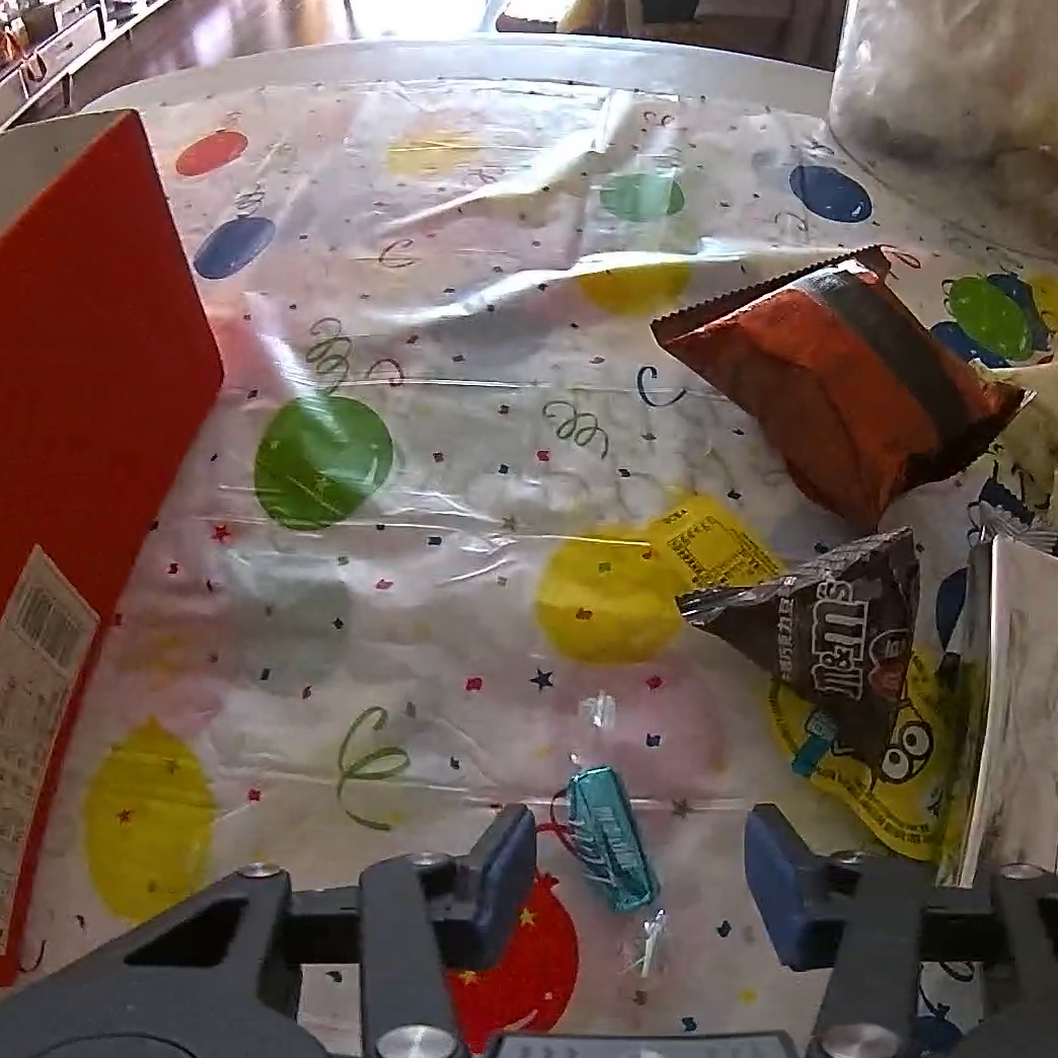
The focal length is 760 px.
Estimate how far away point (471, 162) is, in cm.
29.7
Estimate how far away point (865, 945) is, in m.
0.078
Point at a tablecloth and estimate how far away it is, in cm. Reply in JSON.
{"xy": [445, 494], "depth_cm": 21.4}
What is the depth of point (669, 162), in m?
0.313
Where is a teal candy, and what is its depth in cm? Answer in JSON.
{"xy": [612, 850], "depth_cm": 16.9}
